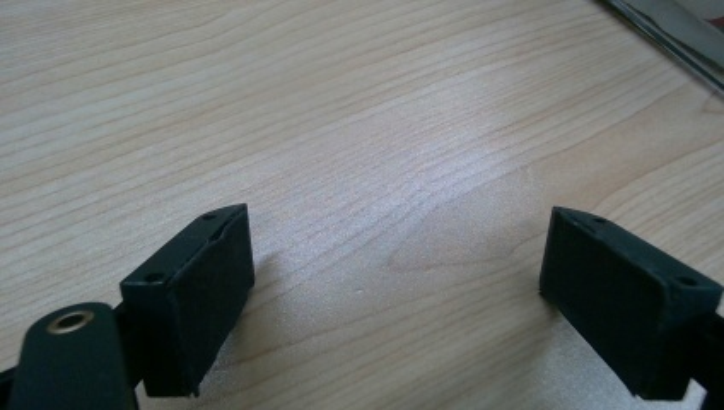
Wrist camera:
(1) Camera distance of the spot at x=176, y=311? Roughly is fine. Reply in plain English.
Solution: Maybe 6 cm.
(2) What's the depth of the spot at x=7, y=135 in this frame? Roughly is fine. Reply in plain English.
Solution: Maybe 12 cm.
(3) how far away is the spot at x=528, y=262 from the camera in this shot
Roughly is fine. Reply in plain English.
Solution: 10 cm, roughly.
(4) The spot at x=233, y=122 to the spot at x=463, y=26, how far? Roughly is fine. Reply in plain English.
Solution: My estimate is 10 cm.
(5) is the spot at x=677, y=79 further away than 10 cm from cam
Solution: yes
